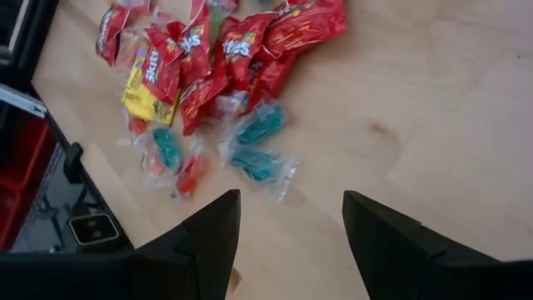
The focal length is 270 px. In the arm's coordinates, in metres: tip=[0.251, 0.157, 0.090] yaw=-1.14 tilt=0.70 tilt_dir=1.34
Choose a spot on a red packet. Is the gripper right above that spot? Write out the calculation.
Red packet: pixel (115, 16)
Where the gripper would land: (360, 184)
Gap right in the picture ≈ -0.317 m
Gap up in the picture ≈ 0.214 m
Picture right, in the arm's axes = (cos(yaw), sin(yaw)) = (cos(-1.14), sin(-1.14)) = (0.418, -0.909)
Picture up, in the arm's axes = (-sin(yaw), cos(yaw)) = (0.909, 0.418)
Move = gap right × picture right + gap up × picture up = -0.317 × (0.418, -0.909) + 0.214 × (0.909, 0.418) = (0.062, 0.378) m
New position = tip + move = (0.251, 0.157) + (0.062, 0.378) = (0.313, 0.535) m
Length of the move = √(0.062² + 0.378²) = 0.383 m
Lined up (within 0.02 m)? 0.383 ≥ 0.02, so no
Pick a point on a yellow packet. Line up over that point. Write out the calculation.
Yellow packet: pixel (151, 109)
Where the gripper would land: (360, 184)
Gap right in the picture ≈ -0.229 m
Gap up in the picture ≈ 0.076 m
Picture right, in the arm's axes = (cos(yaw), sin(yaw)) = (cos(-1.14), sin(-1.14)) = (0.418, -0.909)
Picture up, in the arm's axes = (-sin(yaw), cos(yaw)) = (0.909, 0.418)
Move = gap right × picture right + gap up × picture up = -0.229 × (0.418, -0.909) + 0.076 × (0.909, 0.418) = (-0.027, 0.240) m
New position = tip + move = (0.251, 0.157) + (-0.027, 0.240) = (0.224, 0.397) m
Length of the move = √((-0.027)² + 0.240²) = 0.242 m
Already lined up (within 0.02 m)? 0.242 ≥ 0.02, so no
